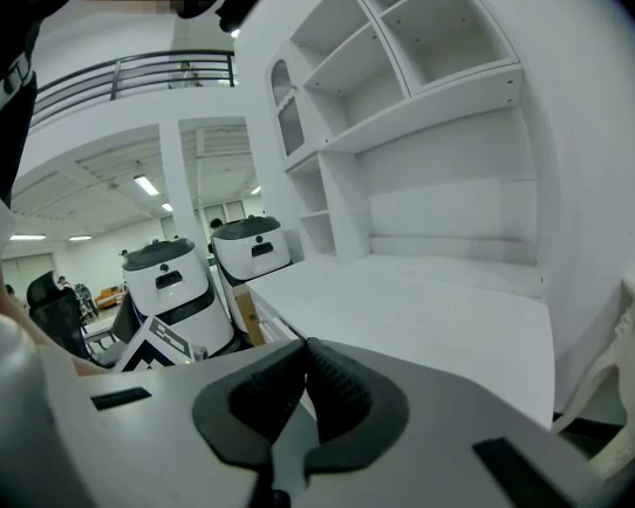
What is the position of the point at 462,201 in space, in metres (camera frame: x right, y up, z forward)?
(0.541, 0.192, 0.550)

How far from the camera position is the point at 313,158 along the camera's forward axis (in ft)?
2.474

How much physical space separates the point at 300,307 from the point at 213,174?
13.291ft

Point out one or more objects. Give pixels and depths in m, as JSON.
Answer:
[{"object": "bare desktop", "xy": [431, 313], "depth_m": 0.378}]

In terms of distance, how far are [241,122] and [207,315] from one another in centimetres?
239.7

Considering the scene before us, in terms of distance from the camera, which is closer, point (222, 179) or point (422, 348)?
point (422, 348)

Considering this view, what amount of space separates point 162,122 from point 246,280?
2023mm

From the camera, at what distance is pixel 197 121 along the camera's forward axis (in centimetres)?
156.1

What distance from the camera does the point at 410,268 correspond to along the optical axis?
64.2cm

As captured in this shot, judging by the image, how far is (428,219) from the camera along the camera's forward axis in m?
0.678

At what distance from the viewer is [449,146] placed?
51.9 centimetres

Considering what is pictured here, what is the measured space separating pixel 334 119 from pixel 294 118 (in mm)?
197

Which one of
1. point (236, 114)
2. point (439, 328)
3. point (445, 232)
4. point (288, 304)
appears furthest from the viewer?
point (236, 114)

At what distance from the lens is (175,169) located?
1.450 m

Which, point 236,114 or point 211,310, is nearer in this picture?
point 211,310

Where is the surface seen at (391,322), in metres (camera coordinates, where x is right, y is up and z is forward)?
(0.174, -0.159, 0.385)

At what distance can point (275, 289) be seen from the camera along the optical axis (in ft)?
2.316

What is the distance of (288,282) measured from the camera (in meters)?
0.757
